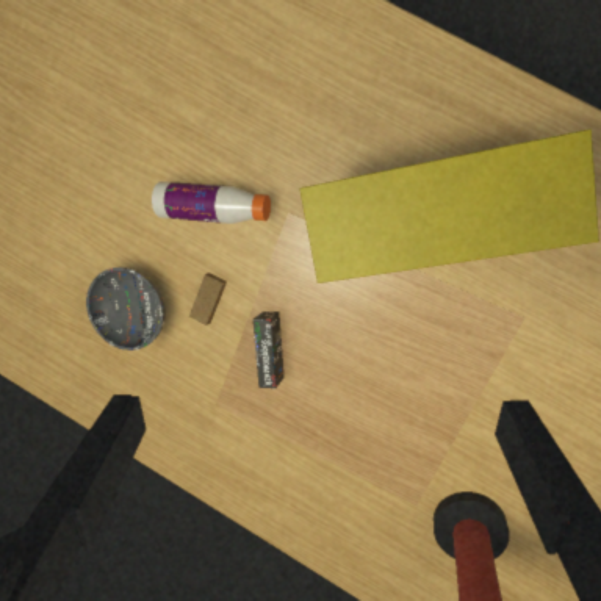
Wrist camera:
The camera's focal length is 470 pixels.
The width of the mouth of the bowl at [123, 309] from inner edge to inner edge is 10.1 cm.
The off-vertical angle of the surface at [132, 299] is 90°.
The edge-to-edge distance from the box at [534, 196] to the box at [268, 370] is 11.0 cm.
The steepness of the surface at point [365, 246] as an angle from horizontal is 0°.
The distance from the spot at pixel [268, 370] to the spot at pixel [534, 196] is 35.0 cm.
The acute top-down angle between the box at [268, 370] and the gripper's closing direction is 86°.
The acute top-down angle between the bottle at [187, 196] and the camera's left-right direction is 3°.
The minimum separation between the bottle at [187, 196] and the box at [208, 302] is 6.6 cm.
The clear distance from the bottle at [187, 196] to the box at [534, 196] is 7.5 cm.
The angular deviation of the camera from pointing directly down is 20°.
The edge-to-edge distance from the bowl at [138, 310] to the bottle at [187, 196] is 7.5 cm.
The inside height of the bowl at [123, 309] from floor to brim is 2.5 cm.
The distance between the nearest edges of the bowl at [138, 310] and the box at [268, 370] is 12.0 cm.
